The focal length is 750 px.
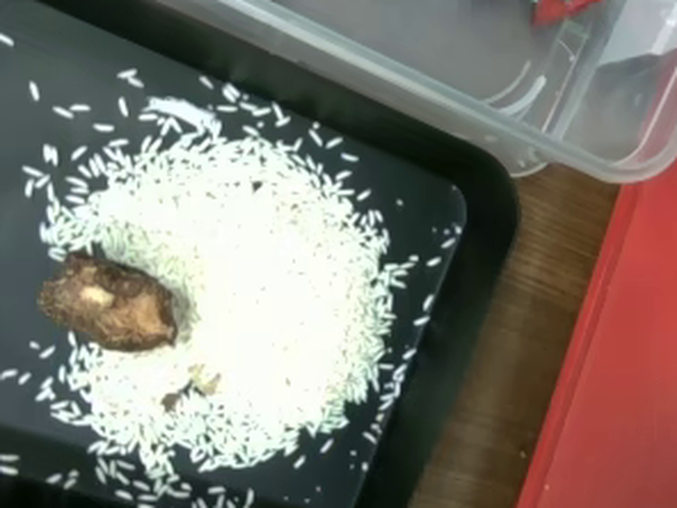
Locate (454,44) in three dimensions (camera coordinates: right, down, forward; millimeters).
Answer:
(46, -82, 293)

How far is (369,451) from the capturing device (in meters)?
0.31

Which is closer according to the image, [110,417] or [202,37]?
[202,37]

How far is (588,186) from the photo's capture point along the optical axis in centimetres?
30.9

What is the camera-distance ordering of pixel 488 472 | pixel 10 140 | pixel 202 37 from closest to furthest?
pixel 202 37
pixel 10 140
pixel 488 472

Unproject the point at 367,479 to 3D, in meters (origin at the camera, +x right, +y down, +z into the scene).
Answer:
(0.012, 0.093, 0.307)

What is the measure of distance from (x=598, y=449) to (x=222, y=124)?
208 millimetres

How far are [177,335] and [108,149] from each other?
0.233 feet

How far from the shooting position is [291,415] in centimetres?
30.2

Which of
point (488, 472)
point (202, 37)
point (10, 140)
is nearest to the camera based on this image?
point (202, 37)

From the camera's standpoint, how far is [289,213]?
29.7 centimetres

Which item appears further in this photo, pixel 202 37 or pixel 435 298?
pixel 435 298

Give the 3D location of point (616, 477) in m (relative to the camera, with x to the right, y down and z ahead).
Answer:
(0.125, 0.102, 0.316)

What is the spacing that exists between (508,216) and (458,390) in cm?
7.2

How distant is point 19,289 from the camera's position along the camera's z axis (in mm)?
293

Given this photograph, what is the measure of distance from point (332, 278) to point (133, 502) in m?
0.12

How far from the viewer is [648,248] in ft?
1.01

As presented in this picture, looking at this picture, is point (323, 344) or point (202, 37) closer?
point (202, 37)

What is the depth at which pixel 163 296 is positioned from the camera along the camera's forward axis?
0.28 meters

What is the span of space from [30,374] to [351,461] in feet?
0.40

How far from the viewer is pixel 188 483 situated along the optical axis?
30.2 cm

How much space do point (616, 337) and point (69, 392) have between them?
0.22 metres

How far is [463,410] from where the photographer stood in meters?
0.31
